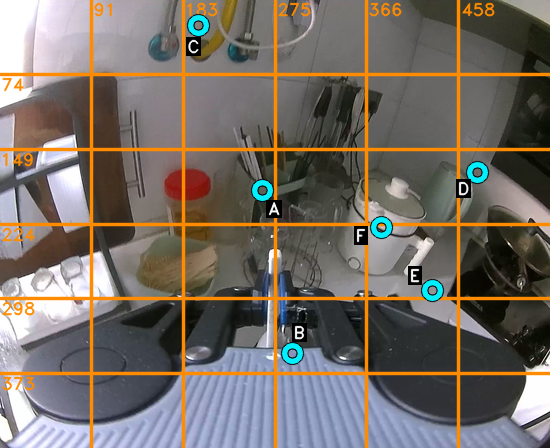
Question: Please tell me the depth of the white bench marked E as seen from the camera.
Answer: I'd say 0.576 metres.

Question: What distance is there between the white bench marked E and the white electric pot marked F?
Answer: Best guess: 0.270 metres.

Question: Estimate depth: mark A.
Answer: 0.556 metres.

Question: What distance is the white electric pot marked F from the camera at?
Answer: It's roughly 0.512 metres from the lens.

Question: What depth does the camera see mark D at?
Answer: Approximately 0.805 metres.

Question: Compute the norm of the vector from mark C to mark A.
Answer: Somewhere around 0.368 metres.

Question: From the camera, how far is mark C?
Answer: Roughly 0.357 metres from the viewpoint.

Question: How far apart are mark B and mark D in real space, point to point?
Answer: Approximately 1.141 metres.

